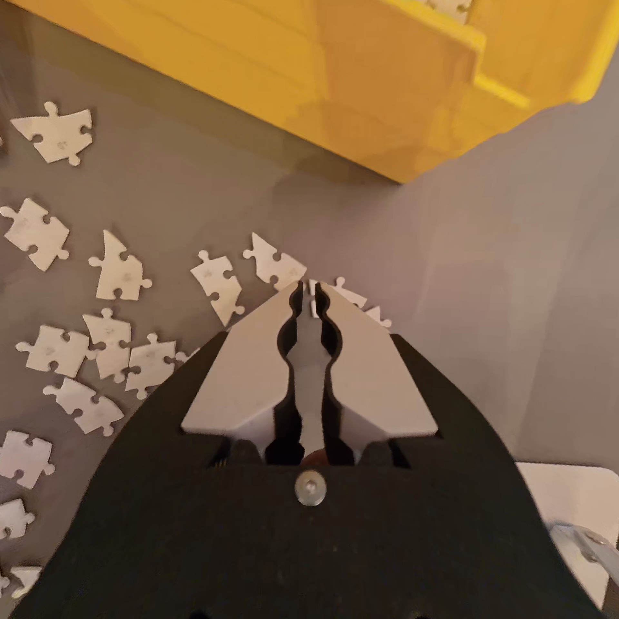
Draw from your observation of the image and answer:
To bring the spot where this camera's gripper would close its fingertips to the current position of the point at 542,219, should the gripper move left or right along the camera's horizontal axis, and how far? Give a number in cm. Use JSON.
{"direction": "right", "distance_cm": 16.6}

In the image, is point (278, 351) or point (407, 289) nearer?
point (278, 351)

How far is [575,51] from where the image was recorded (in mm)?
79

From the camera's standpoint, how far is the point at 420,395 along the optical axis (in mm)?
72

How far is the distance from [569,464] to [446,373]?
0.13m

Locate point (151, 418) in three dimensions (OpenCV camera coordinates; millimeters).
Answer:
(-40, 28, 66)

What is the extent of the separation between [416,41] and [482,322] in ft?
0.56

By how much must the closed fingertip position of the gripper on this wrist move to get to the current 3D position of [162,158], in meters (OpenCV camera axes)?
(-0.090, -0.076, 0.005)

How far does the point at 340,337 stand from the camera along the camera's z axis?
94 mm

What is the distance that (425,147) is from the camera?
12.5 cm

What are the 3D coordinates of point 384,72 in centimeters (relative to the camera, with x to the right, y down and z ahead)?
(2.6, -8.3, 9.1)

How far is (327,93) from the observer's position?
11.3cm

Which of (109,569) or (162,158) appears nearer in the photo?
(109,569)

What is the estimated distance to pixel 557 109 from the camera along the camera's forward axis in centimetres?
18.0

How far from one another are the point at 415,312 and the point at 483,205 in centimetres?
8.8

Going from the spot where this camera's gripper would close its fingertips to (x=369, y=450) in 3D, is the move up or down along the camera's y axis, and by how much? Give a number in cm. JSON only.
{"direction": "down", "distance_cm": 4.7}

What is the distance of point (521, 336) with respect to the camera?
0.632 feet

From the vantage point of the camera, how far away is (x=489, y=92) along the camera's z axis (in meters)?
0.08

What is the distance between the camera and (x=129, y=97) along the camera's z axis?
0.500 ft

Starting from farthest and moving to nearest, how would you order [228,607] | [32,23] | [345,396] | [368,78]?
[32,23] → [368,78] → [345,396] → [228,607]

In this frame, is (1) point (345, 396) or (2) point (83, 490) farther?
(2) point (83, 490)

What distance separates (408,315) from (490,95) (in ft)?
0.41

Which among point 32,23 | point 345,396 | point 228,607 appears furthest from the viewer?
point 32,23

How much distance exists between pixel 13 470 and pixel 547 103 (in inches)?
12.29

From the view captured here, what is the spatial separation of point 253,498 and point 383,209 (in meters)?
0.17

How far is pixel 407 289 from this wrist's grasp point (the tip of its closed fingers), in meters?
0.07

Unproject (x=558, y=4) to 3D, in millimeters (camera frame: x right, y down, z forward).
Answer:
(89, -109, 93)
